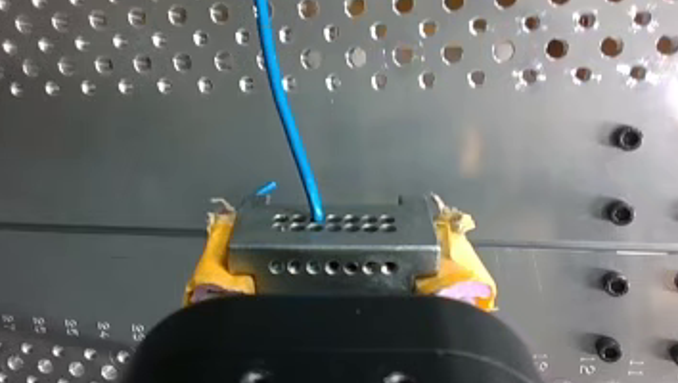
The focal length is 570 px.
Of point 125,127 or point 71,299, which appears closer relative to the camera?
point 125,127

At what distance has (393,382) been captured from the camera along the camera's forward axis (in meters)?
0.077

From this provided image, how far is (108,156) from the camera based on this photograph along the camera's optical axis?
0.294 metres

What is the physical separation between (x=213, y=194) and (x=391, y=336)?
0.708 ft

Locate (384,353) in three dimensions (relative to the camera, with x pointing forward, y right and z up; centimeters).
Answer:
(8.1, 0.6, -2.3)

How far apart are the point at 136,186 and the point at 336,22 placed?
0.131 meters

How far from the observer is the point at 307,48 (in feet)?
0.853

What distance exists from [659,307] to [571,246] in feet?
0.149

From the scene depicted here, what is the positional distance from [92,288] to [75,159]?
0.231 ft

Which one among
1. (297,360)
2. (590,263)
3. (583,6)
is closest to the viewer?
(297,360)

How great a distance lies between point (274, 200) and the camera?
28.1cm

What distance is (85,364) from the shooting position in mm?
325

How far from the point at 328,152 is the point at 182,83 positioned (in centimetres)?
7.8

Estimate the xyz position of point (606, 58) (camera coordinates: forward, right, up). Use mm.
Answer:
(235, 107, 53)

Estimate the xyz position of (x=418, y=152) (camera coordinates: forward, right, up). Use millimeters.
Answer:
(261, 36, 18)

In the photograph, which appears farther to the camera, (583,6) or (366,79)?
(366,79)

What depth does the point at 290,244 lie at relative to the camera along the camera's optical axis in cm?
12.1

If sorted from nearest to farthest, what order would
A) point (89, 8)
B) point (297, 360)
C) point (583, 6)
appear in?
point (297, 360) < point (583, 6) < point (89, 8)

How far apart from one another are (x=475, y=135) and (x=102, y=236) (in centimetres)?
19.8

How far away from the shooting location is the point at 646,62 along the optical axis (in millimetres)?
232

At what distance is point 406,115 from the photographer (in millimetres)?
258

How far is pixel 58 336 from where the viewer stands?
324 mm

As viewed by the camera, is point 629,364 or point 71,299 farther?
point 71,299
